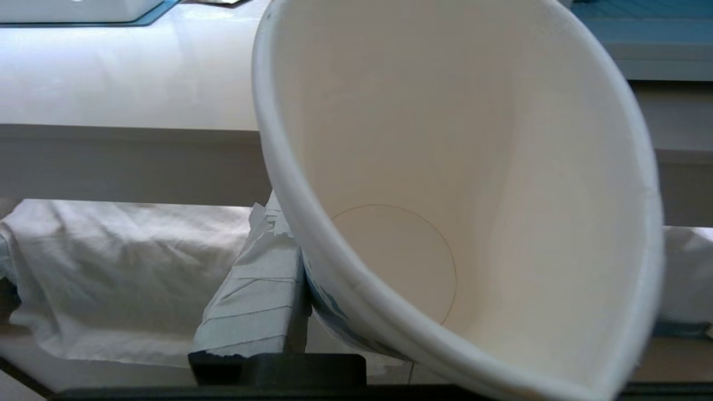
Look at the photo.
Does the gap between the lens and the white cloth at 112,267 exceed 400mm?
yes

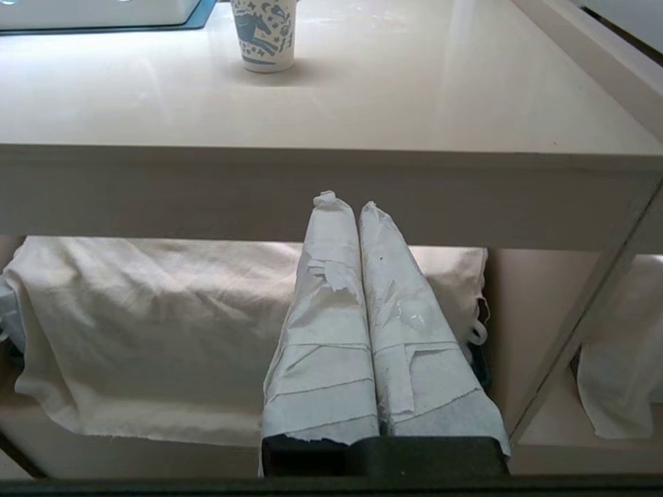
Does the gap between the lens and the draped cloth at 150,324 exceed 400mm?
yes

